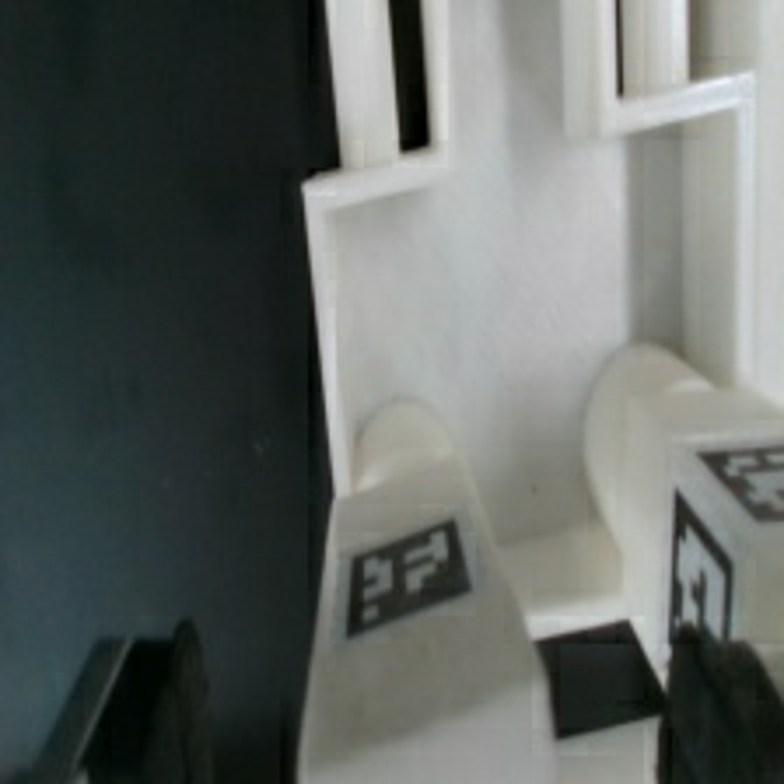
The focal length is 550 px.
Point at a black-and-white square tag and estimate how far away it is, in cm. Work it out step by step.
Location: (421, 568)
Opposite edges: (352, 597), (463, 554)
Size in the image = sqrt((463 - 352)**2 + (597 - 554)**2) = 119 px
True size ~ 1.9 cm
Distance = focal length * true size / size in the image = 550 * 1.9 / 119 = 8.8 cm
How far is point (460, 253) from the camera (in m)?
0.153
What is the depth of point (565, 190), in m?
0.151
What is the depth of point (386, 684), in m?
0.074
